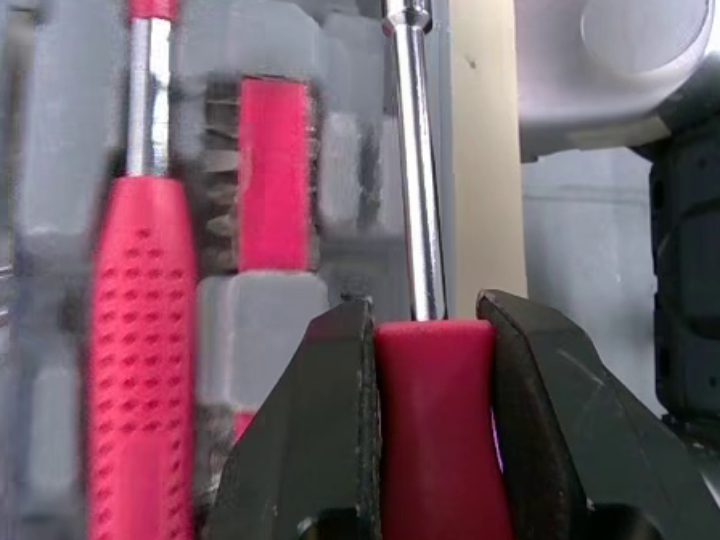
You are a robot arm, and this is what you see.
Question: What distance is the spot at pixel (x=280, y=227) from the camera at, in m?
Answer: It's 0.149 meters away.

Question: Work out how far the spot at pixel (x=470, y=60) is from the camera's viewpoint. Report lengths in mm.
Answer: I'd say 183 millimeters.

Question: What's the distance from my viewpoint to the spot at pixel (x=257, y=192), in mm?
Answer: Its depth is about 148 millimeters.

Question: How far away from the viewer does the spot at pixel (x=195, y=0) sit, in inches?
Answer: It's about 5.9 inches away.

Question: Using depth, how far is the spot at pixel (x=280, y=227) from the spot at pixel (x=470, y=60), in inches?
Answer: About 3.2 inches apart.

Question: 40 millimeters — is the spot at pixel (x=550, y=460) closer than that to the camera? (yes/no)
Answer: no

